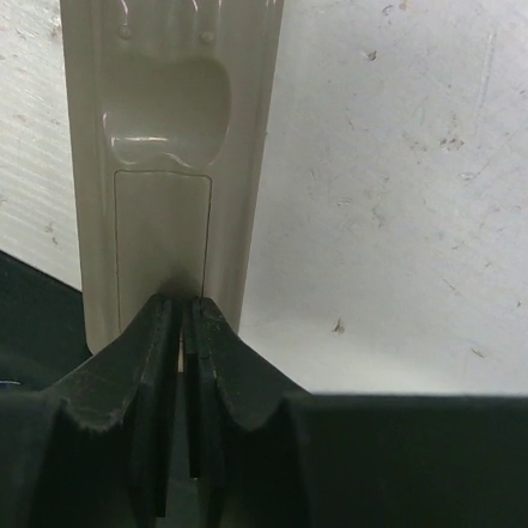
### How far should the hand move laterally to line up with the beige battery cover located at (169,13) in centimeters?
Left by 0.1 centimetres.

### In the approach direction, what's the distance between the fingertips and the beige battery cover located at (169,13) in centimeters?
2.7 centimetres.

